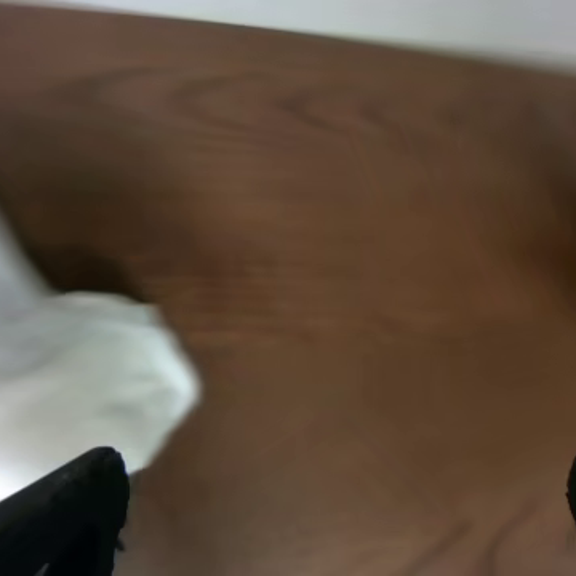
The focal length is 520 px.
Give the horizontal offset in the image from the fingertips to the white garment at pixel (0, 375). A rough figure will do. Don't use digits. left: one hundred seventy-nine millimetres
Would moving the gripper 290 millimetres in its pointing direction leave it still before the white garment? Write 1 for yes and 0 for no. 0
